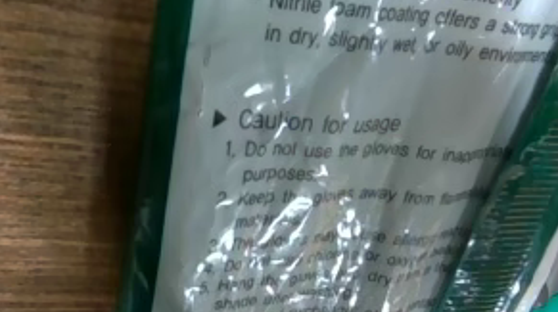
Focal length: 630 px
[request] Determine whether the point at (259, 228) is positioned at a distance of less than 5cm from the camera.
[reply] No.
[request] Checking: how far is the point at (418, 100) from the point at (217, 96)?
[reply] 3.0cm.
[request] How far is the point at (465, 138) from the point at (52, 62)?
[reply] 6.1cm.
